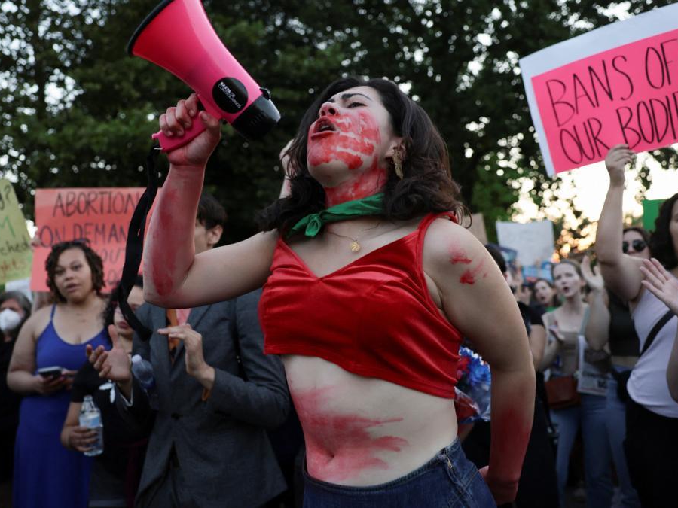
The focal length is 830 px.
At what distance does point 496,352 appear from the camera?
6.76 ft

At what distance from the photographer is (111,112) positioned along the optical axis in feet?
49.7

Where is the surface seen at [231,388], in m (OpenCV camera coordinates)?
(-0.42, 0.53, 3.26)

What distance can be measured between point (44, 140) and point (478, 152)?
8426 millimetres

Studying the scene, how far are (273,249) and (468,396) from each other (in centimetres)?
126

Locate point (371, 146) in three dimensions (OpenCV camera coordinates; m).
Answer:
(0.08, -0.28, 2.13)

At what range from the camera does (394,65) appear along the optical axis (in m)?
16.8

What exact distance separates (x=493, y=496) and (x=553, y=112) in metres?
2.95

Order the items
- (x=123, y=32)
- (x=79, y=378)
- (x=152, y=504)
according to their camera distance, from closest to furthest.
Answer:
(x=152, y=504)
(x=79, y=378)
(x=123, y=32)

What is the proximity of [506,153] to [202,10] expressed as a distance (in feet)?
52.5

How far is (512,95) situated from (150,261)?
49.1 feet

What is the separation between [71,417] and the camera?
439cm

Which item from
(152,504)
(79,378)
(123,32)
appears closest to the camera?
(152,504)

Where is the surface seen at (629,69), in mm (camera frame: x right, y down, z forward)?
(1535, -977, 4448)

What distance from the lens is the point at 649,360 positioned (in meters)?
4.00

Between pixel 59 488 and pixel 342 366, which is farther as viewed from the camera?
pixel 59 488

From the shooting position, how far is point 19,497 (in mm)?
4665

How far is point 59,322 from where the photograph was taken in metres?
4.91

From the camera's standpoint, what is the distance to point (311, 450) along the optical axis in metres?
2.08

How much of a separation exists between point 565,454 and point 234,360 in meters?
3.51

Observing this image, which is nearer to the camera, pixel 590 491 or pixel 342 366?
pixel 342 366

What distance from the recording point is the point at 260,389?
339 centimetres

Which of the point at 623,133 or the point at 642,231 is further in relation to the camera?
the point at 642,231
